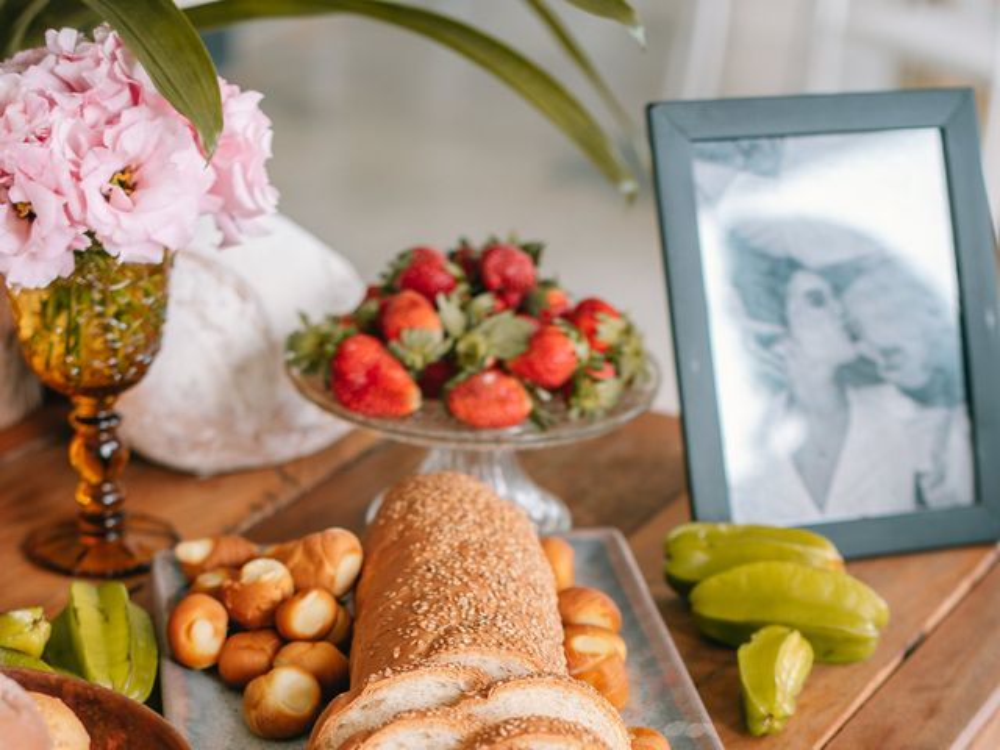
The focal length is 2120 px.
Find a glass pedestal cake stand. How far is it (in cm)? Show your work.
Pixel: (492, 444)
Edges: (296, 385), (646, 410)
Apparent size = sqrt((646 - 296)^2 + (410 - 385)^2) = 351 px
Physical size ≈ 19.2 cm
Distance from the camera = focal length * physical size / apparent size = 2120 * 19.2 / 351 = 116.0 cm
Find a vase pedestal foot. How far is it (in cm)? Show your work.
Pixel: (99, 550)
Edges: (25, 552), (178, 539)
Apparent size = sqrt((178 - 25)^2 + (552 - 539)^2) = 154 px
Physical size ≈ 8.2 cm
Distance from the camera = focal length * physical size / apparent size = 2120 * 8.2 / 154 = 112.9 cm
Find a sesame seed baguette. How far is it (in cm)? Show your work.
Pixel: (455, 585)
Edges: (369, 530), (564, 657)
Apparent size = sqrt((564 - 369)^2 + (657 - 530)^2) = 233 px
Physical size ≈ 10.7 cm
Distance from the camera = focal length * physical size / apparent size = 2120 * 10.7 / 233 = 97.4 cm
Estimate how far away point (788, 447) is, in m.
1.168
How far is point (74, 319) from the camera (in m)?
1.055
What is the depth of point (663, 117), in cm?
114.8
